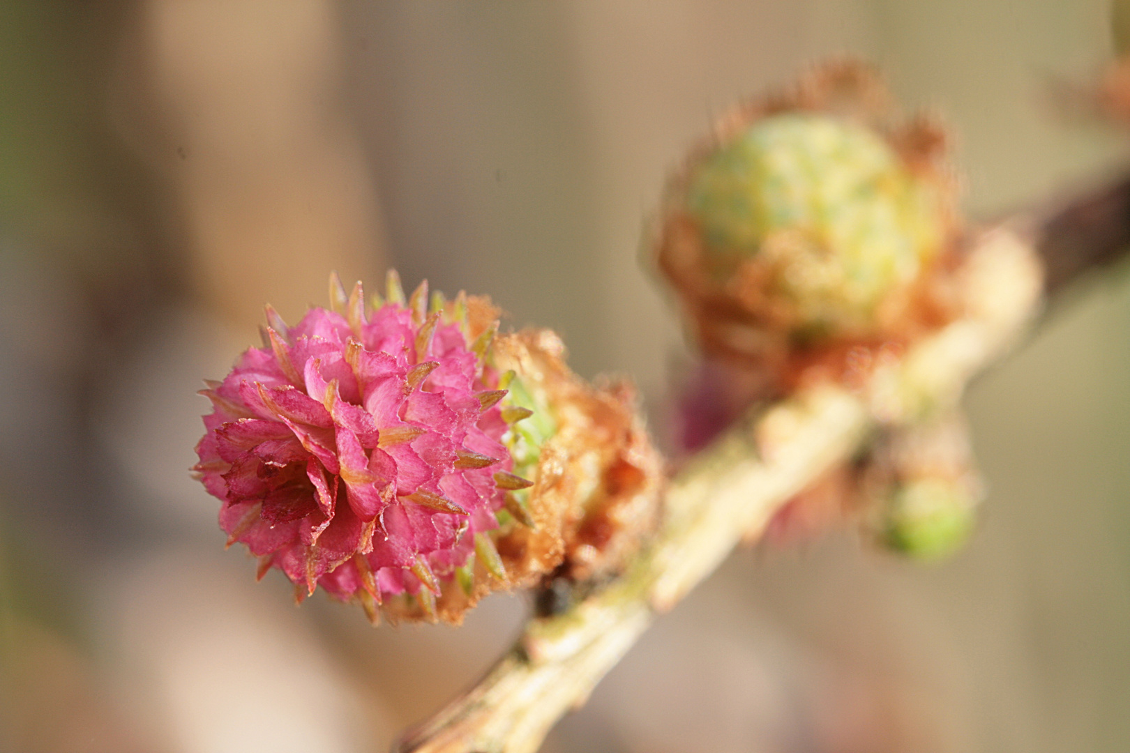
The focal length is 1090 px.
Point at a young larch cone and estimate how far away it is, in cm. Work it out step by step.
Location: (377, 455)
Edge pixels: (231, 370), (561, 557)
Apparent size = √((561 − 231)² + (557 − 370)²) = 379 px
Physical size ≈ 1.2 cm
Depth = focal length × physical size ÷ apparent size = 1090 × 1.2 ÷ 379 = 3.5 cm
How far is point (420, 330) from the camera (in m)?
0.036
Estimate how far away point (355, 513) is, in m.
0.034
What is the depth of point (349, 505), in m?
0.034
